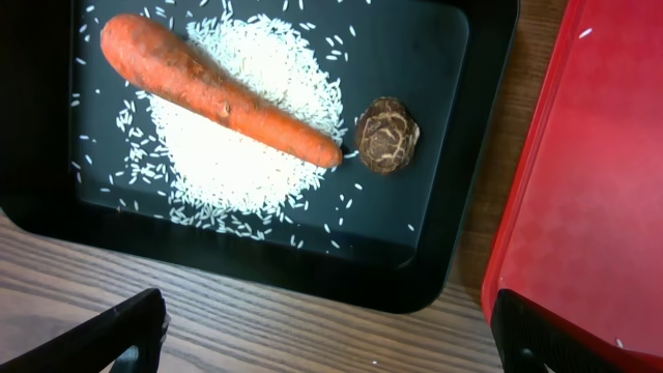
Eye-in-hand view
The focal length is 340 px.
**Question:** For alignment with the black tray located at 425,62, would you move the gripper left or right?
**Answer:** right

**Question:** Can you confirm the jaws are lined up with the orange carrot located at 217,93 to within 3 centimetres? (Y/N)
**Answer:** N

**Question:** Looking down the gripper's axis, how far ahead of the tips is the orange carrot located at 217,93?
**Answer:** approximately 116 millimetres

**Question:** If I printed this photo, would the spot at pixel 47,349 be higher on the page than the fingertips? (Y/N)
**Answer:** N

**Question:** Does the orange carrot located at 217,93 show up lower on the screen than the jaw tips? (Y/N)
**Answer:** N

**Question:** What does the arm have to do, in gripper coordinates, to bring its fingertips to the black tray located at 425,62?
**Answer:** right 56 millimetres, up 51 millimetres, forward 141 millimetres

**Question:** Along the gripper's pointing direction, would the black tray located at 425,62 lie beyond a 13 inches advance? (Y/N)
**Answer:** N

